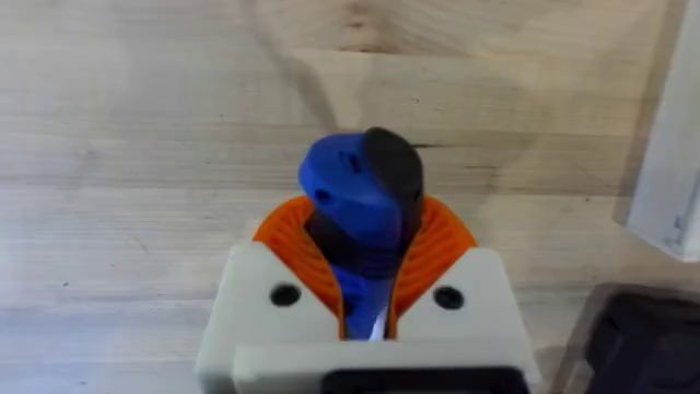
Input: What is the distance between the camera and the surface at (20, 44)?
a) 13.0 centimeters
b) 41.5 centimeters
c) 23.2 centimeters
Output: c)
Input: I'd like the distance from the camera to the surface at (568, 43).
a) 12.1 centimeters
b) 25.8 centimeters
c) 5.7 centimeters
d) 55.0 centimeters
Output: b)
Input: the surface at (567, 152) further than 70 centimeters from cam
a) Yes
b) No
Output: b)
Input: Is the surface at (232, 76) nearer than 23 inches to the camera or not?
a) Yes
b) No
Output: a)
